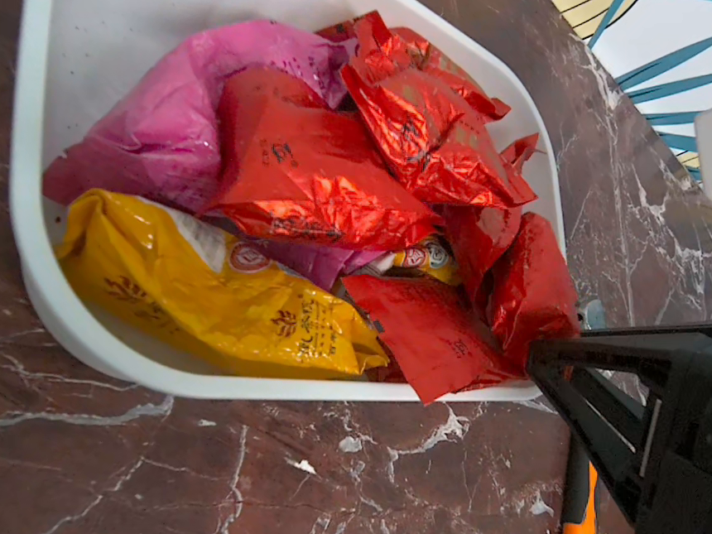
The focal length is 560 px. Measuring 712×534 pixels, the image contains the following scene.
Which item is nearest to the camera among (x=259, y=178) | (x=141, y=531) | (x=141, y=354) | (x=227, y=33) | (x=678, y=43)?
(x=141, y=354)

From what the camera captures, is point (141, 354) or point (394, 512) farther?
point (394, 512)

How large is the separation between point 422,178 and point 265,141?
0.201ft

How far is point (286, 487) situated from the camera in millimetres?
235

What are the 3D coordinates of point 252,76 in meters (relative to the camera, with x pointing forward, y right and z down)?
(0.198, -0.034, -0.059)

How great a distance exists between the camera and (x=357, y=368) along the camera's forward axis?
19.5 cm

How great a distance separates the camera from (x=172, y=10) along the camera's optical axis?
0.237 metres

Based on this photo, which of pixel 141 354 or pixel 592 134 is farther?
pixel 592 134

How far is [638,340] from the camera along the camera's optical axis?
0.194m

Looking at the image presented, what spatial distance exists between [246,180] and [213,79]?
0.180 ft

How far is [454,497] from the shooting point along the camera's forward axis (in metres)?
0.292

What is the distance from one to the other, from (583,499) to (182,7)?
34.1cm

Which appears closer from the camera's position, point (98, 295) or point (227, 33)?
point (98, 295)

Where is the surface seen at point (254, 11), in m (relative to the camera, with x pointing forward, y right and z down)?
(0.241, -0.039, -0.096)

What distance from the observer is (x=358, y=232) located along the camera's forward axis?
0.654 feet

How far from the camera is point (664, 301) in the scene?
52.3cm

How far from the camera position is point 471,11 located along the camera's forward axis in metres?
0.408

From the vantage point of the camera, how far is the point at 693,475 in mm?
152

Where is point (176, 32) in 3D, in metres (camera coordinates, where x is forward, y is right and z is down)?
(0.246, -0.072, -0.089)

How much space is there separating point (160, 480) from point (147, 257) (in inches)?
3.46

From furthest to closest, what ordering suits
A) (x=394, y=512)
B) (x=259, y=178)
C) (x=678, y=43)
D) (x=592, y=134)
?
(x=678, y=43), (x=592, y=134), (x=394, y=512), (x=259, y=178)

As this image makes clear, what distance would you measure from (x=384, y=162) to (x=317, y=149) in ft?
0.101

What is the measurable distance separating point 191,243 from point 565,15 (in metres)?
0.500
